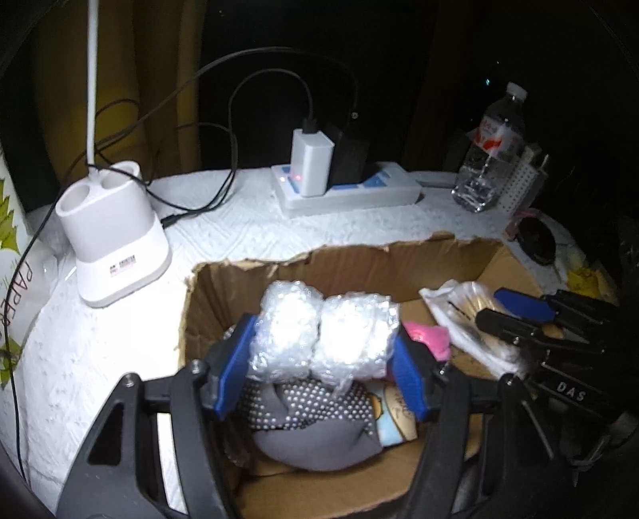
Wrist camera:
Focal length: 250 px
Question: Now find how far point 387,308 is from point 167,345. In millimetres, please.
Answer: It comes to 151 millimetres.

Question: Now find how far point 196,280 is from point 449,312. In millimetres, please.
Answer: It comes to 165 millimetres.

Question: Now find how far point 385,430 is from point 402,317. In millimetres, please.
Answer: It comes to 100 millimetres.

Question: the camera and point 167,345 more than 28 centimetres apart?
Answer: No

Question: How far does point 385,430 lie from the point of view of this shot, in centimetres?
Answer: I'd estimate 10.8 centimetres.

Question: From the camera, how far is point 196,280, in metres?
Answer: Around 0.108 metres.

